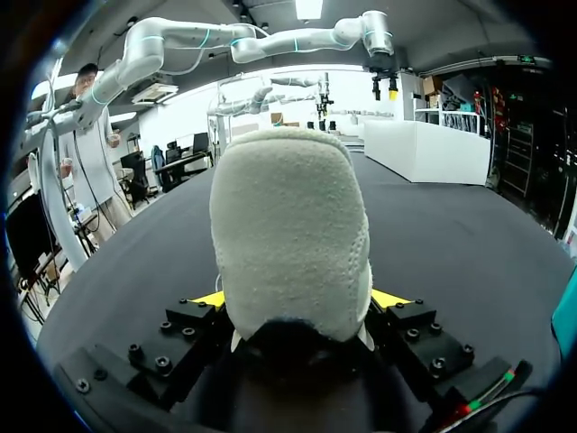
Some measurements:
<question>Could you estimate how far the spot at pixel [442, 101] is from the camera? Answer in a sentence.</question>
<answer>The distance from the camera to the spot at pixel [442, 101] is 235.6 centimeters.</answer>
<question>Depth of the spot at pixel [334, 322] from the viewer? Answer in a sentence.</question>
<answer>The distance between the camera and the spot at pixel [334, 322] comes out to 6.4 centimeters.</answer>
<question>How far is the spot at pixel [392, 90] from me, looking through this camera? Answer in a sentence.</question>
<answer>Looking through the camera, the spot at pixel [392, 90] is about 46.0 centimeters away.</answer>
